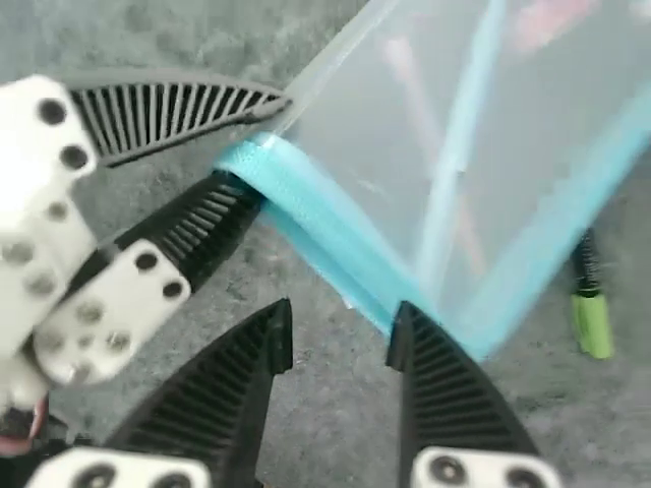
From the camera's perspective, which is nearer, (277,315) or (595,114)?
(277,315)

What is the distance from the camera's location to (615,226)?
249 mm

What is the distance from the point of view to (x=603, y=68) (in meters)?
0.230

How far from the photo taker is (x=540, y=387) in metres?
0.271

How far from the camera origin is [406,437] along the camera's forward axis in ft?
0.276

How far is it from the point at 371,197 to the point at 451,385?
0.488ft

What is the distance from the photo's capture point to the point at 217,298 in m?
0.254

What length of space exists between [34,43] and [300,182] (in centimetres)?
16.3

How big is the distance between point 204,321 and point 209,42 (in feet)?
0.477

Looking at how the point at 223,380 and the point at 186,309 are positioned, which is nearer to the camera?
the point at 223,380

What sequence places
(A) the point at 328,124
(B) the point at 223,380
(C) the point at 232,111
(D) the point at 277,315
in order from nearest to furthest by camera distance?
(B) the point at 223,380
(D) the point at 277,315
(C) the point at 232,111
(A) the point at 328,124

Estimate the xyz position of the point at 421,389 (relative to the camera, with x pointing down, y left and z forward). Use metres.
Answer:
(0.031, -0.018, 0.097)

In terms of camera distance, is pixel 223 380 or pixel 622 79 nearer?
pixel 223 380

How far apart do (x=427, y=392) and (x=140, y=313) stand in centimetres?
8.1

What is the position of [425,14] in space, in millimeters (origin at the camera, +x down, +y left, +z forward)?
(-110, -43, 220)

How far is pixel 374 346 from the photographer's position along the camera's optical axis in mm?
262

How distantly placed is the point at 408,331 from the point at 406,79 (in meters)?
0.151

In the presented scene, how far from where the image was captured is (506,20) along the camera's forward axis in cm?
22.3

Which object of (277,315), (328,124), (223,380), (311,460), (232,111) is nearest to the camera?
(223,380)

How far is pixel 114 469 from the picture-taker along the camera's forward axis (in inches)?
2.84

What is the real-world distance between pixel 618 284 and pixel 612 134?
83mm

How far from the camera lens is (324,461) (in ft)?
0.917

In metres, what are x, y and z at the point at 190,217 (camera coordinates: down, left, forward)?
(-0.009, 0.047, 0.150)
